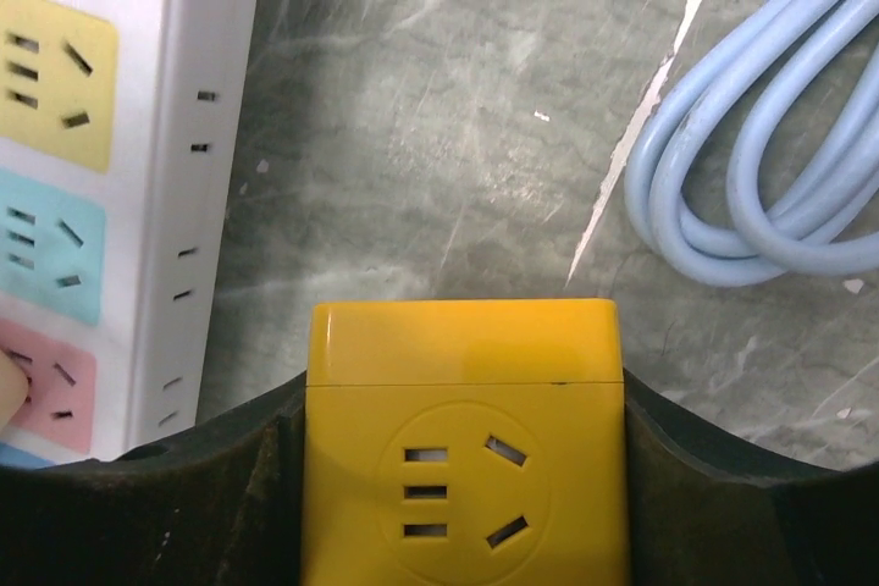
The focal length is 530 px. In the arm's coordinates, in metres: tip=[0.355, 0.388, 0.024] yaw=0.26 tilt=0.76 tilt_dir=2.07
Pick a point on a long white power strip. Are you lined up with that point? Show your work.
Long white power strip: pixel (106, 78)
Going straight down, the gripper lands at: (475, 356)
Error right in the picture ≈ -0.074 m
Error up in the picture ≈ 0.070 m
Picture right, in the arm's axes = (cos(yaw), sin(yaw)) = (cos(0.26), sin(0.26)) = (0.966, 0.257)
Picture up, in the arm's axes = (-sin(yaw), cos(yaw)) = (-0.257, 0.966)
Move = error right × picture right + error up × picture up = -0.074 × (0.966, 0.257) + 0.070 × (-0.257, 0.966) = (-0.089, 0.049) m
New position = tip + move = (0.355, 0.388) + (-0.089, 0.049) = (0.266, 0.437) m
Length of the move = √((-0.089)² + 0.049²) = 0.102 m
Lined up (within 0.02 m)? 0.102 ≥ 0.02, so no
